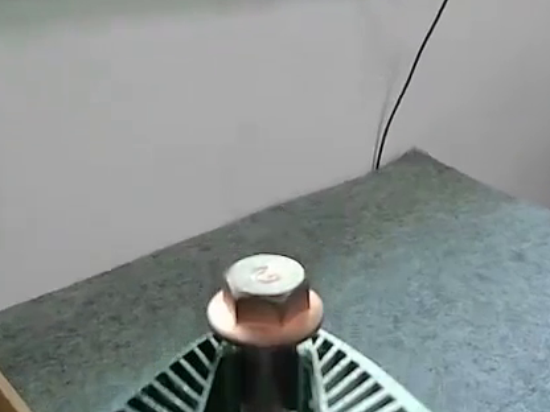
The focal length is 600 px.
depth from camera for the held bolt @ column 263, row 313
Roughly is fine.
12 cm
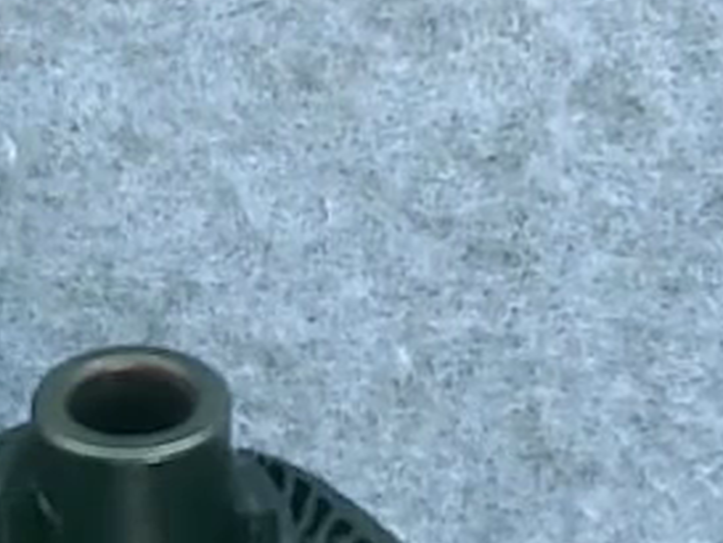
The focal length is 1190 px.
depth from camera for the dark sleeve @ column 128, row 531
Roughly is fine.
11 cm
